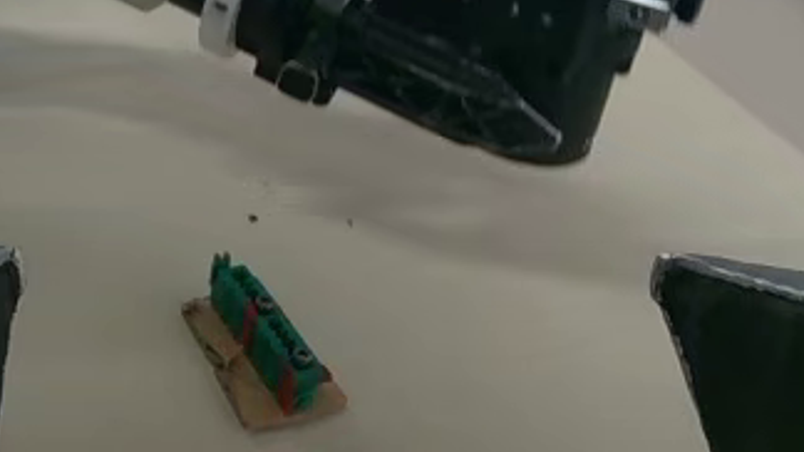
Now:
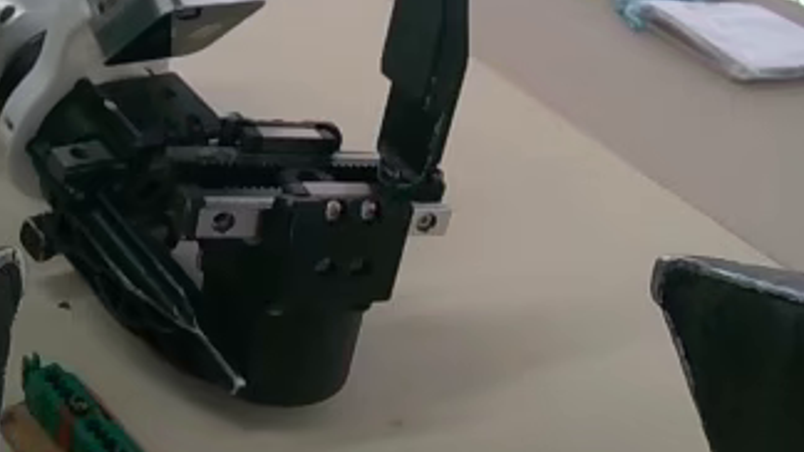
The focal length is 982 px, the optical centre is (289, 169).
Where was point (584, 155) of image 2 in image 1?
[777, 155]
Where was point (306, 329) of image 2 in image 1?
moved
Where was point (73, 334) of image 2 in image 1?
[257, 245]
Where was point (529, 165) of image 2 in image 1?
[718, 156]
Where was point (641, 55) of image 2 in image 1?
out of view
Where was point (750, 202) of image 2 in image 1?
out of view
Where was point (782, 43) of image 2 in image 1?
out of view
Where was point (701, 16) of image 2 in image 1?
out of view
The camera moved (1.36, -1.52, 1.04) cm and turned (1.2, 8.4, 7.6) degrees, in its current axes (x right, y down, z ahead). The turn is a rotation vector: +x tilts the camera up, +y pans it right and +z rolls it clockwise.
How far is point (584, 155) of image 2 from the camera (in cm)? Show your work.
In image 1: (777, 155)
Lens distortion: small
Without the rotation = (777, 155) rotated by (-1.2, -8.4, -7.6) degrees = (604, 124)
Disparity in y = 124 − 155 = -31 px
Pixels from centre = 124 − 169 = -45 px
Depth = (focal length × move down − pixels from centre × move ahead) ÷ disparity = (982 × (-1.52) − (-45) × 1.04) ÷ (-31) = (-1492.64 − (-46.8)) ÷ (-31) = -1445.84 ÷ (-31) = 46.6 cm
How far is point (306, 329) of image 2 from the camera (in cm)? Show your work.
In image 1: it moved, so can't triangulate
Estimated depth ≈ 27.0 cm
